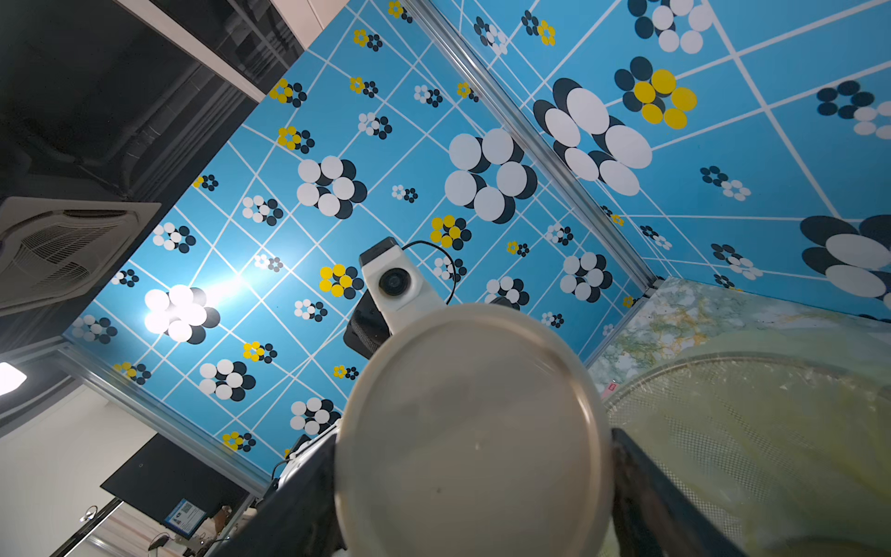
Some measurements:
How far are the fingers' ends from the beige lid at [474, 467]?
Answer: 13 millimetres
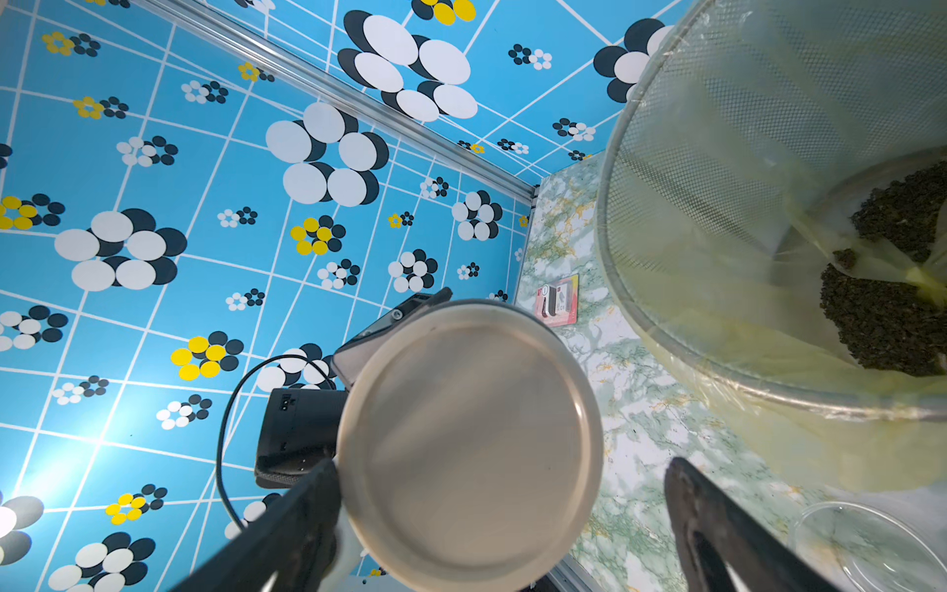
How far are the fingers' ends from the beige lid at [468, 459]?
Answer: 9 millimetres
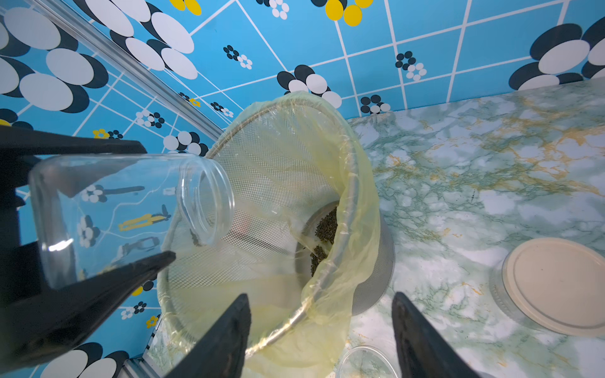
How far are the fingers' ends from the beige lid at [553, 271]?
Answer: 259 millimetres
